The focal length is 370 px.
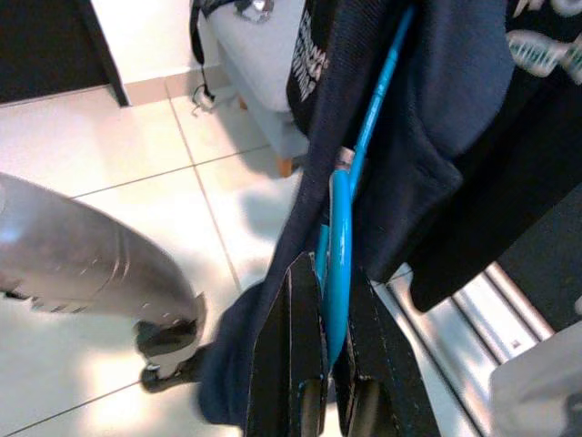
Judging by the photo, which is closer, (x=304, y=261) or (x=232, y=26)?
(x=304, y=261)

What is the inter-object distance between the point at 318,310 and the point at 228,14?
3.438 feet

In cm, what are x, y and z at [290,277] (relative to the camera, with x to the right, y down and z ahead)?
(0.0, 1.5, 8.6)

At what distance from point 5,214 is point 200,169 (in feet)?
2.820

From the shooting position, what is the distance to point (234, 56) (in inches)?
37.14

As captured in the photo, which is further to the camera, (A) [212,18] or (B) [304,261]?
(A) [212,18]

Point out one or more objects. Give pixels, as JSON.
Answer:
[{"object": "blue hanger", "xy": [343, 213]}]

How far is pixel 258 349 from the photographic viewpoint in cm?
7.5

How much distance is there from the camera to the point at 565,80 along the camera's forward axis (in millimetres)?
328

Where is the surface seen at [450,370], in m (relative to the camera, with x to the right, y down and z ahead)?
(0.351, 0.347, 0.794)

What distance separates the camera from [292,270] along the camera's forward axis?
0.289 feet

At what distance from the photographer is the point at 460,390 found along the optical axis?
772 millimetres

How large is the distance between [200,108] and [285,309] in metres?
1.291

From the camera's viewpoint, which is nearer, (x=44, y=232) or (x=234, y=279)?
(x=44, y=232)

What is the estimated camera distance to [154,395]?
2.568ft

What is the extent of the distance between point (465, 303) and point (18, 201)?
2.916ft

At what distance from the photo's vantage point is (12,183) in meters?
0.282

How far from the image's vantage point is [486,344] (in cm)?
80.8
